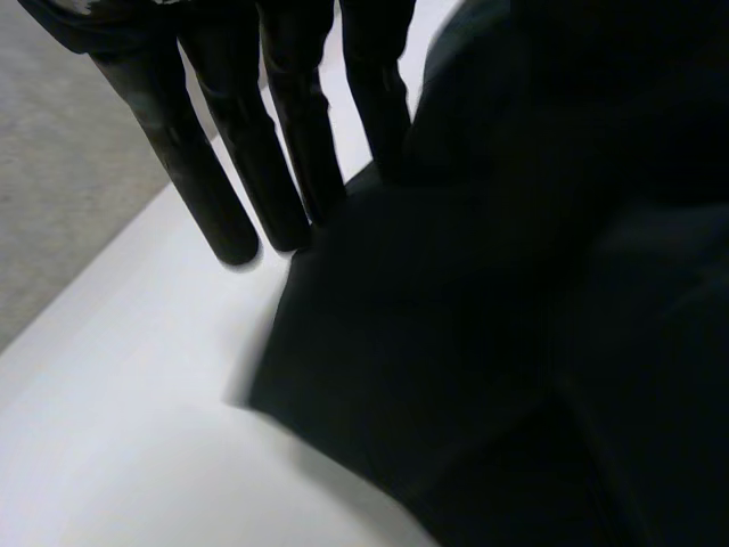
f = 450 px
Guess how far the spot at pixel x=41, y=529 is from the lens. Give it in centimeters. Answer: Roughly 23.8cm.
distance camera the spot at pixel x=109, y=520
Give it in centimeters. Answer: Roughly 22.2cm.
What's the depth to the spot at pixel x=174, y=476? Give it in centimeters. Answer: Roughly 22.2cm.
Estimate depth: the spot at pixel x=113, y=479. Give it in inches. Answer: Roughly 9.4in.
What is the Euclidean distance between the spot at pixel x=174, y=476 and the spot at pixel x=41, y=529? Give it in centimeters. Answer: Roughly 8.7cm.
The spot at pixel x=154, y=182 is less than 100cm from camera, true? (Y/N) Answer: Y.
